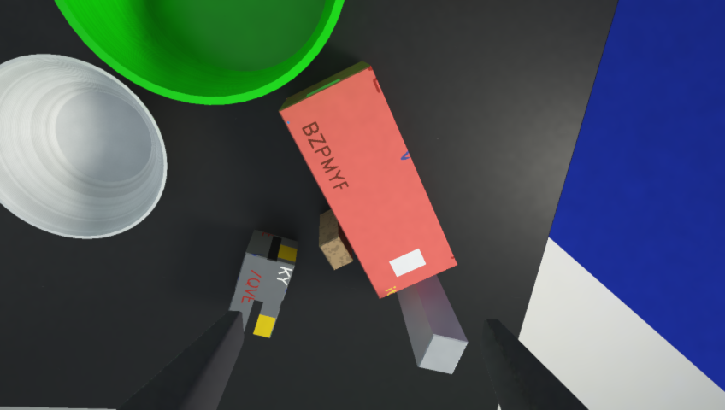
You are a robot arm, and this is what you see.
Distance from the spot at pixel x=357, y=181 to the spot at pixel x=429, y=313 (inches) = 4.3
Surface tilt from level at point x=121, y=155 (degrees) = 0
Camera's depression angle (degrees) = 68
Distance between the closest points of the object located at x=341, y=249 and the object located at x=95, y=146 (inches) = 4.3
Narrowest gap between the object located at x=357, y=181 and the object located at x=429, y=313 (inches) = 0.7
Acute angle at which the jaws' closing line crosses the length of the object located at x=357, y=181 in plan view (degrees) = 64
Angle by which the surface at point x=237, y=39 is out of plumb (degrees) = 90
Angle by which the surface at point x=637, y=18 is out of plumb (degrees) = 0
